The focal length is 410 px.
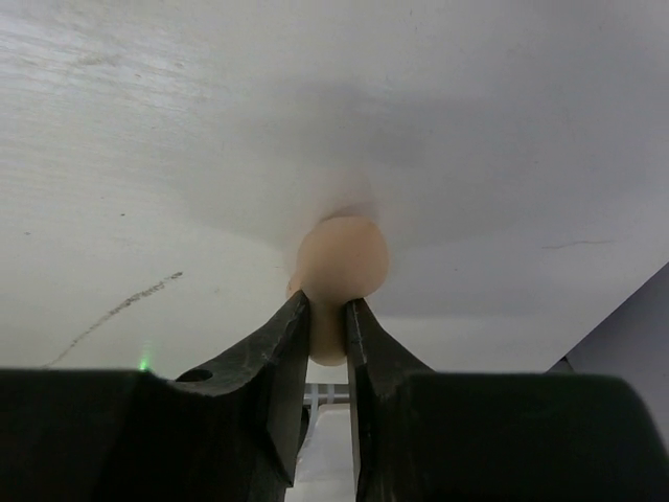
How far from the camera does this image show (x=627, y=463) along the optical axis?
0.029 meters

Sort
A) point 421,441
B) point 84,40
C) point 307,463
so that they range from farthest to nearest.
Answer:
1. point 307,463
2. point 84,40
3. point 421,441

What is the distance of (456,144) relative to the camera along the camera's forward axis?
0.425 feet

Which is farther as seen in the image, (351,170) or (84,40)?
(351,170)

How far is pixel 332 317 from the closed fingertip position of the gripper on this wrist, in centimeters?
1.6

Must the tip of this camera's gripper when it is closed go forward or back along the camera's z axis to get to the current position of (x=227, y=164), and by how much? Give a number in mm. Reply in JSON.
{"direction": "back", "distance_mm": 23}

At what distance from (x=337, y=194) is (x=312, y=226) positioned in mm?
16

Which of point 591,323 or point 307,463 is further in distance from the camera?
point 307,463

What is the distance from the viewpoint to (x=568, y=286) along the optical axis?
7.44 inches

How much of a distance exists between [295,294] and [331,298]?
14 mm

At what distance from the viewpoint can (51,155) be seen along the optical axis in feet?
0.387

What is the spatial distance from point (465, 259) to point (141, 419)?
15.1 cm

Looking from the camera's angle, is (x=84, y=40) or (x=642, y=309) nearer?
(x=84, y=40)

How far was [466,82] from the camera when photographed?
0.115 meters

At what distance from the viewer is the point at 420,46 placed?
10.7 cm

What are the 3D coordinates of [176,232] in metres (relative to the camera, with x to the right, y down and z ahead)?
(-0.059, -0.005, 0.143)

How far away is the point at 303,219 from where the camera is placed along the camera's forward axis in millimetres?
144

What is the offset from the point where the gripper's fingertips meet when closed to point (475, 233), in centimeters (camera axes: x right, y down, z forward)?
(5.7, -2.5, 0.9)

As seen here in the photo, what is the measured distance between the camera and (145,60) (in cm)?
10.3

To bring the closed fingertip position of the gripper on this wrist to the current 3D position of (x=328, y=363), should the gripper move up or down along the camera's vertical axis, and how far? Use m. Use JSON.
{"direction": "down", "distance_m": 0.021}

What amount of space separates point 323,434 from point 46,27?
0.240 meters

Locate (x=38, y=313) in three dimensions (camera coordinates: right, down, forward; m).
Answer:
(-0.125, 0.027, 0.166)

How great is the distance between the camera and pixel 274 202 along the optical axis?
0.138m

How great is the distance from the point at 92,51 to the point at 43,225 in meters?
0.066

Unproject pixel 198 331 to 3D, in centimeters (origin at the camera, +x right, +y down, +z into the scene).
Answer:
(-6.6, 3.7, 18.5)

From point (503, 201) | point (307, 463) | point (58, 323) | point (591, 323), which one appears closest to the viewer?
point (503, 201)

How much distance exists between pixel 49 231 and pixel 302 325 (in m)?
0.094
